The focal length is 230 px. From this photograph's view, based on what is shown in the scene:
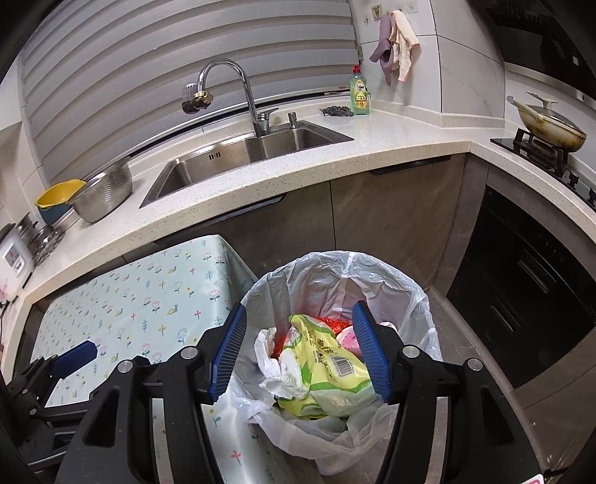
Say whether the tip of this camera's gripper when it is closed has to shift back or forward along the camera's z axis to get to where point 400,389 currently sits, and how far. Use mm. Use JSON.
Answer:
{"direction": "back", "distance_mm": 67}

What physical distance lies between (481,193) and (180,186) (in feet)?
3.422

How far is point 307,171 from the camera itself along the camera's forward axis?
43.8 centimetres

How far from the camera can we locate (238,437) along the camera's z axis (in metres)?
0.164

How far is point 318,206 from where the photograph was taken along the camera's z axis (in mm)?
513

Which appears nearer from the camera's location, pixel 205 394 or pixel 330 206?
pixel 205 394

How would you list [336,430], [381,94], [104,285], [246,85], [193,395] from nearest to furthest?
[193,395] < [336,430] < [104,285] < [246,85] < [381,94]

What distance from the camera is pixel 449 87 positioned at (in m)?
0.518

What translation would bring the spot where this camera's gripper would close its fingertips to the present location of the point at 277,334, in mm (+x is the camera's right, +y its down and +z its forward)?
(-36, 98, 222)

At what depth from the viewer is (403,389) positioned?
62 millimetres

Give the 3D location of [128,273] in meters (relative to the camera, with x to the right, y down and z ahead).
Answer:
(-0.363, 0.048, 0.391)

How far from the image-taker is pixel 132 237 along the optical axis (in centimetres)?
38.9

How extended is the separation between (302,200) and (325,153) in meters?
0.118

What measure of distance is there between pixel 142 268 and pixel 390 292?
460 mm

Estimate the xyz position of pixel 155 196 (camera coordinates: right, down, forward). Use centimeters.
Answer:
(-39.4, -14.8, 53.1)

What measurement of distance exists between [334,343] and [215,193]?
1.100 ft

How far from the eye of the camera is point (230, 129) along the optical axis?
817mm

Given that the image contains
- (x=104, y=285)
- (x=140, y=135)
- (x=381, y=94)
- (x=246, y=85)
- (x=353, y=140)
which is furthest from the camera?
(x=381, y=94)

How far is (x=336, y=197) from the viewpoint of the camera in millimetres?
514

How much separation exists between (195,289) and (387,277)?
0.918ft

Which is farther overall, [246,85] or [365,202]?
[246,85]

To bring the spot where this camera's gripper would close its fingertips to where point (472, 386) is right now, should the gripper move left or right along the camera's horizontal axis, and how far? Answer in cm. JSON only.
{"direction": "right", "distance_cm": 5.9}

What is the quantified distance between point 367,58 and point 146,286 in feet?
3.912

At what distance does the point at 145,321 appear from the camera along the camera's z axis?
0.950 feet

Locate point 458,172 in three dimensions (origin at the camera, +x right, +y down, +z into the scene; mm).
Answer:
(519, -255, 592)

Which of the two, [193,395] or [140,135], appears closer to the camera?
[193,395]

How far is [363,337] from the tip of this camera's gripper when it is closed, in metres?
0.040
